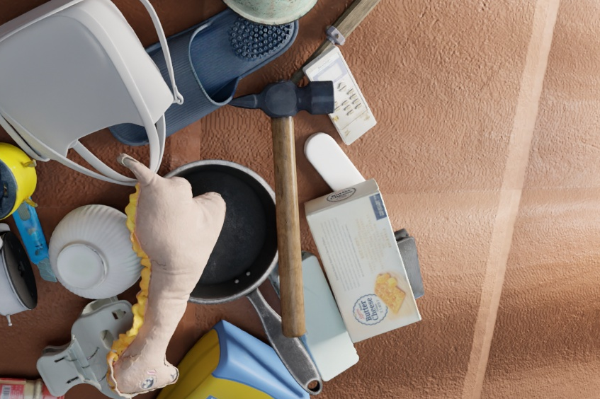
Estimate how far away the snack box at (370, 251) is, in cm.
89.4
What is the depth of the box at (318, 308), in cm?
93.4
